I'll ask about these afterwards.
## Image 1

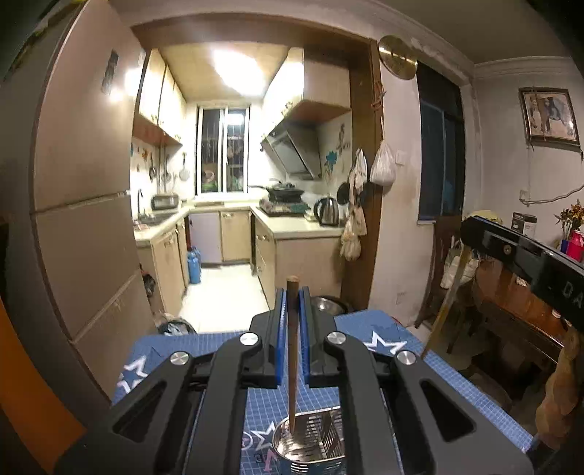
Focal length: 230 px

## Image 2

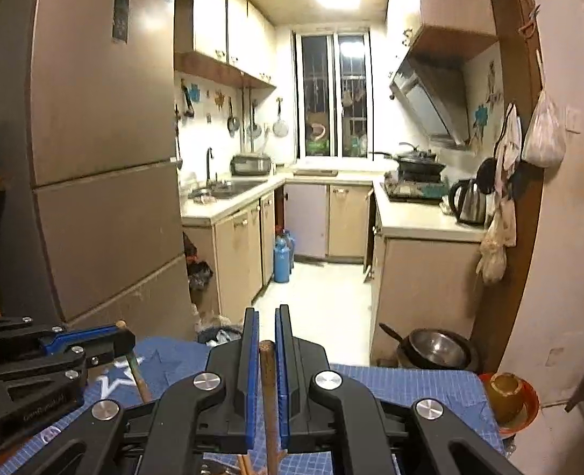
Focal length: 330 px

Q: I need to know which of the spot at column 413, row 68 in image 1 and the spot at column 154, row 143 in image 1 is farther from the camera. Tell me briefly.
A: The spot at column 154, row 143 in image 1 is the more distant one.
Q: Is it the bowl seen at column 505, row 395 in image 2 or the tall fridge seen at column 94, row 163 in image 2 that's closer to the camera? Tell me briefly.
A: The tall fridge is in front.
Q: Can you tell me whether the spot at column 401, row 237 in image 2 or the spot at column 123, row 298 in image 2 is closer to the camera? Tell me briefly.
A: The spot at column 123, row 298 in image 2 is closer to the camera.
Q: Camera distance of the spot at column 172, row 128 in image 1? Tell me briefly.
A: Approximately 1.99m.
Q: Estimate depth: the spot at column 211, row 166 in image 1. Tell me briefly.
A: About 3.03m.
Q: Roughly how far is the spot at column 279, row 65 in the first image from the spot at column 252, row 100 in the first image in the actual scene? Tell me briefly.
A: Just about 1.20m.
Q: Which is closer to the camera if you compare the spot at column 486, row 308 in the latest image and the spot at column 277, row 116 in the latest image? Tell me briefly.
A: The spot at column 486, row 308 in the latest image is nearer the lens.
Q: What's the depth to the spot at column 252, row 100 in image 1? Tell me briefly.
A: Estimated at 2.80m.
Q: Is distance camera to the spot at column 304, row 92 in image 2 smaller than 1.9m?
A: No
